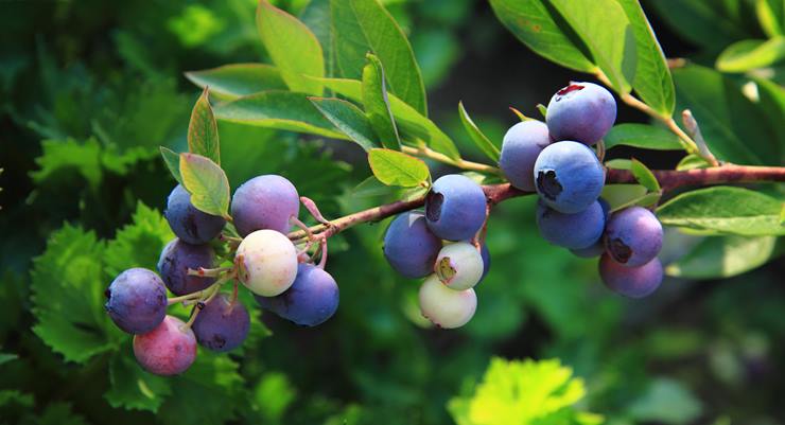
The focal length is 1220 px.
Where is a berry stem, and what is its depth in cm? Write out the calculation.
Position in the image: (451, 161)
Edges: (403, 147), (501, 173)
Apparent size = √((501 − 403)² + (173 − 147)²) = 101 px
Physical size ≈ 2.3 cm
Depth = focal length × physical size / apparent size = 1220 × 2.3 / 101 = 27.8 cm
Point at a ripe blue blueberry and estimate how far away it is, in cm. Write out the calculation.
Position in the image: (306, 298)
Edges: (262, 307), (337, 286)
Apparent size = √((337 − 262)² + (307 − 286)²) = 78 px
Physical size ≈ 1.6 cm
Depth = focal length × physical size / apparent size = 1220 × 1.6 / 78 = 25.0 cm
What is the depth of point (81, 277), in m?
0.31
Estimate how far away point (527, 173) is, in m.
0.26
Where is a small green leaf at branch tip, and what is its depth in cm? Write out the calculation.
Position in the image: (204, 129)
Edges: (205, 87), (207, 157)
Apparent size = √((207 − 205)² + (157 − 87)²) = 70 px
Physical size ≈ 1.4 cm
Depth = focal length × physical size / apparent size = 1220 × 1.4 / 70 = 24.4 cm
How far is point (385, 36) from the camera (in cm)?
28.0
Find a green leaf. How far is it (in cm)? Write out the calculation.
Position in the image: (402, 119)
Edges: (323, 78), (459, 153)
Apparent size = √((459 − 323)² + (153 − 78)²) = 155 px
Physical size ≈ 3.5 cm
Depth = focal length × physical size / apparent size = 1220 × 3.5 / 155 = 27.5 cm
